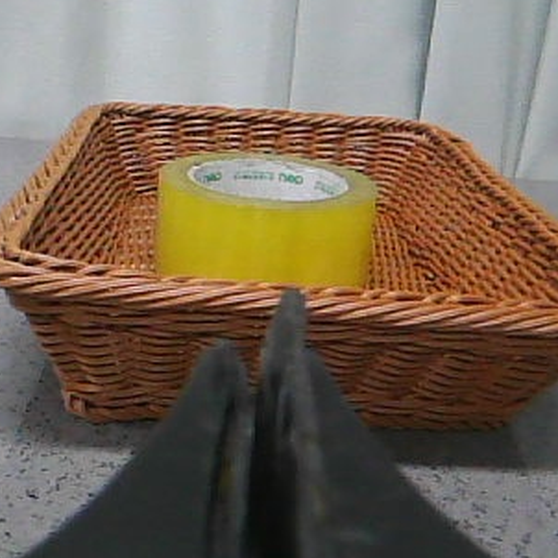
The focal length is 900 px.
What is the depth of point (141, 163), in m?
0.61
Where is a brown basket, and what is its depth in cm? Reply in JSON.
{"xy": [485, 333], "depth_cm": 30.6}
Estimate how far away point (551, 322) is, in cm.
30.4
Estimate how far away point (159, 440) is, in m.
0.09
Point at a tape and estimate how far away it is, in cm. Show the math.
Position in the image: (242, 217)
Opposite edges: (159, 211), (372, 225)
Apparent span = √((372 − 159)² + (225 − 211)²) = 213 px
Real span ≈ 10.4 cm
Depth = focal length × real span ÷ apparent span = 900 × 10.4 ÷ 213 = 43.9 cm
